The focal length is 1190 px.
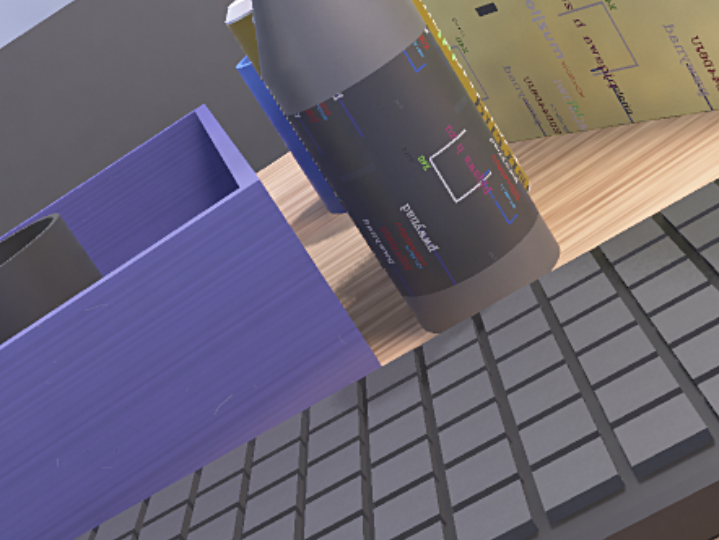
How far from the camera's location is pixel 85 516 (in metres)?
0.390

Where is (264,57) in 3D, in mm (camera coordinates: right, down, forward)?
(-30, -66, 370)

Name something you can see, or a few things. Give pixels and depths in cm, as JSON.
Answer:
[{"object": "bottle", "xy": [386, 119], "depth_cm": 36.2}, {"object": "keyboard", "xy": [509, 451], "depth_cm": 26.8}]

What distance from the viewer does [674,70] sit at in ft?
1.420

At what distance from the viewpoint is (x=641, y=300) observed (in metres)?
0.296

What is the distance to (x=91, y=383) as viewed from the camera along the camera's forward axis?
0.381 metres

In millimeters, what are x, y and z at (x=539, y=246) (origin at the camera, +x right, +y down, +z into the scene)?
(57, -8, 386)

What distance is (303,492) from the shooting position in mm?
314

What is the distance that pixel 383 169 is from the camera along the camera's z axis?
1.206 feet

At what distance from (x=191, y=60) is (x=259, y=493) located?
2.043ft

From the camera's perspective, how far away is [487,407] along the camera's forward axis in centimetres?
29.2

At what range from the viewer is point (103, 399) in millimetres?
382
